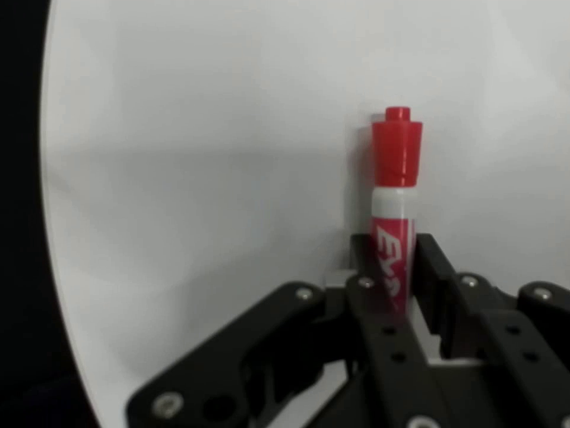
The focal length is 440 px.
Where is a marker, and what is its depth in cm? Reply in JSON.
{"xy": [396, 132], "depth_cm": 15.1}
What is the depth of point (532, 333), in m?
0.097
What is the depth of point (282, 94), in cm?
17.0
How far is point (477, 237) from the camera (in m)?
0.180
